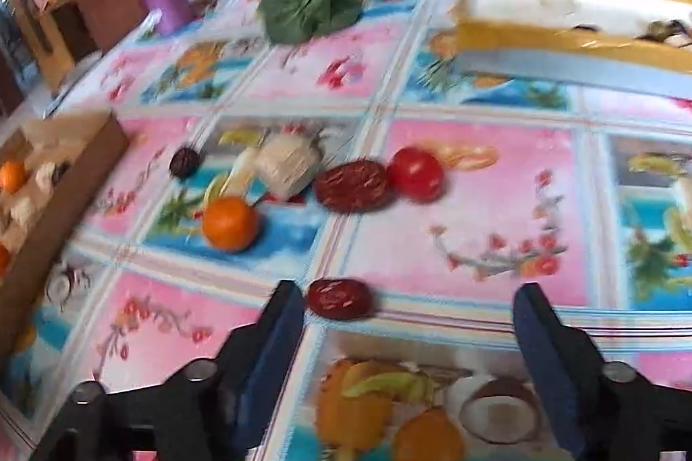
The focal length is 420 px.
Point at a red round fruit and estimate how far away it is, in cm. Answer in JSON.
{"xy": [416, 173], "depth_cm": 21.9}
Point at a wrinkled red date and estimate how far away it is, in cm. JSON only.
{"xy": [339, 300], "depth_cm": 17.8}
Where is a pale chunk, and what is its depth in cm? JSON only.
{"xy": [288, 168], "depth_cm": 22.8}
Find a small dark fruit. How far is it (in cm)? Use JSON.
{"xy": [185, 161], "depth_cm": 26.5}
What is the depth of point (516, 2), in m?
0.402
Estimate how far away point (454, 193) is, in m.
0.235
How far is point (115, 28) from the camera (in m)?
1.318
